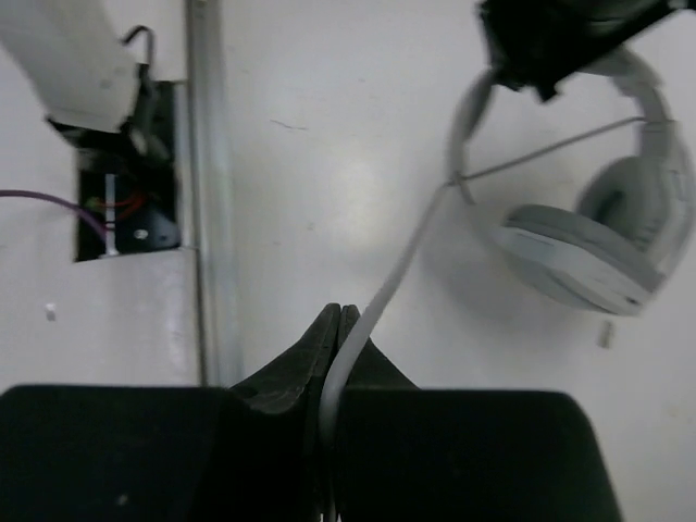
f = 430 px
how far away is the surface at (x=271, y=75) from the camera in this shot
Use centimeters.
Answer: Around 50.4 centimeters.
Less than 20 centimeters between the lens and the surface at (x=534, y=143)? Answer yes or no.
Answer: No.
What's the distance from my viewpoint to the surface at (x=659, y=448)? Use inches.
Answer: The camera is 17.0 inches from the surface at (x=659, y=448).
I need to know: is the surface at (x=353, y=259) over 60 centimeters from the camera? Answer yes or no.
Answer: No.
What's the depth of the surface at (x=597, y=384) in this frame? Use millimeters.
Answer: Approximately 442 millimeters.
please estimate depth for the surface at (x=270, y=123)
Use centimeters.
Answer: The surface at (x=270, y=123) sits about 49.2 centimeters away.
